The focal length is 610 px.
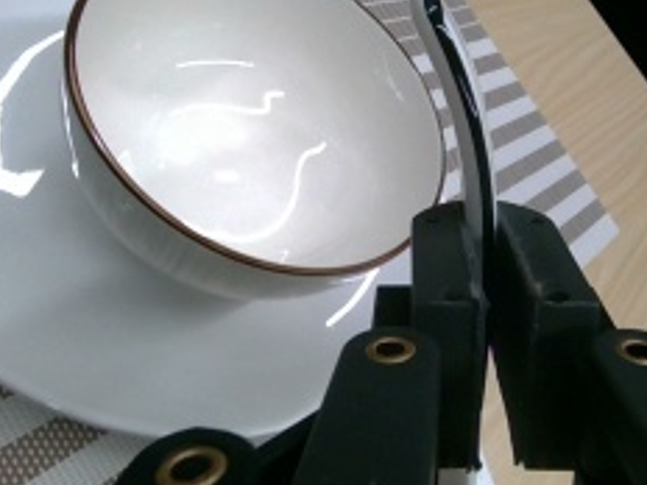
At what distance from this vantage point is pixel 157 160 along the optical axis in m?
0.219

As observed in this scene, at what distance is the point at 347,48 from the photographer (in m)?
0.217

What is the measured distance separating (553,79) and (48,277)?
13.04 inches

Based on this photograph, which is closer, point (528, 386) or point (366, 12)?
point (528, 386)

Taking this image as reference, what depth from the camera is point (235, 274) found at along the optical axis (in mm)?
160

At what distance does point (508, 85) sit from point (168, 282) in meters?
0.252

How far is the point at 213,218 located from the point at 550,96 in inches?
10.46

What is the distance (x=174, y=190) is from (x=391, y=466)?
0.178 meters

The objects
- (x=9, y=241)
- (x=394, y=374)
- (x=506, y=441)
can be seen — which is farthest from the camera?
(x=506, y=441)

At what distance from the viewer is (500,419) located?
255mm

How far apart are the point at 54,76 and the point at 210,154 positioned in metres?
0.058

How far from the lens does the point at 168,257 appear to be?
164mm

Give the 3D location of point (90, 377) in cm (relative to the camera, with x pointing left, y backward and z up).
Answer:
(6.3, -18.1, -3.7)

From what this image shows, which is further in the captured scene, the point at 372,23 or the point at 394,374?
the point at 372,23

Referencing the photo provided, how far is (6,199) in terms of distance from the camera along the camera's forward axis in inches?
7.89

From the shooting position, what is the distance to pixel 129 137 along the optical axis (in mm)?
214

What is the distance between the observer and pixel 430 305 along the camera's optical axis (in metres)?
0.078

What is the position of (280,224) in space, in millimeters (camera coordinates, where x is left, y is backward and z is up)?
(14, -218, 7)

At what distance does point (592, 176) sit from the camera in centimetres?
36.7

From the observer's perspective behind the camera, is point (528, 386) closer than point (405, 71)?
Yes

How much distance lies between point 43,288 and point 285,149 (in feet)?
0.289

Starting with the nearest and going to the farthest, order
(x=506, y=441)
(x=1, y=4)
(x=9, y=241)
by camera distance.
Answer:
(x=9, y=241)
(x=1, y=4)
(x=506, y=441)

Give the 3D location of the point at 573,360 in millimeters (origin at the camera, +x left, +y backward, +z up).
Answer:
(-31, -73, -15)
